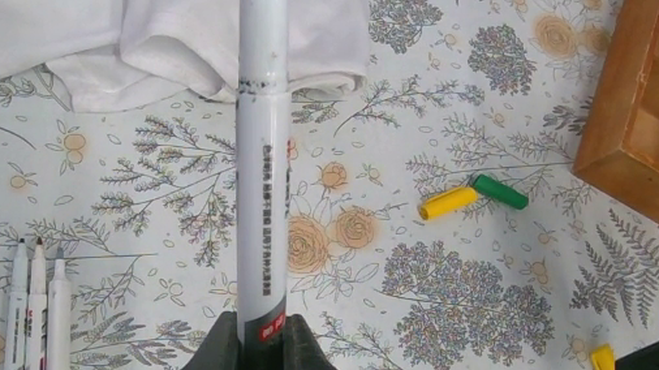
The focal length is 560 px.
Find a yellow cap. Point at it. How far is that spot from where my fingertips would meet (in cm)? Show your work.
Where the fingertips would meet: pixel (262, 326), depth ≈ 14.9 cm
Yellow cap: pixel (459, 196), depth ≈ 39.2 cm
Ahead = object depth - fingertip depth = 39.2 - 14.9 = 24.3 cm
Right of the fingertips ≈ 13.3 cm
Down from the fingertips ≈ -5.9 cm
Total distance = √(ahead² + right² + down²) = √(24.3² + 13.3² + (-5.9)²) = 28.3 cm
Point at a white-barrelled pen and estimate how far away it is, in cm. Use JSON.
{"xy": [263, 117], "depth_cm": 9.5}
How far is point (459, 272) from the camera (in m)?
0.39
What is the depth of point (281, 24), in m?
0.09
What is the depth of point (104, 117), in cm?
36.1
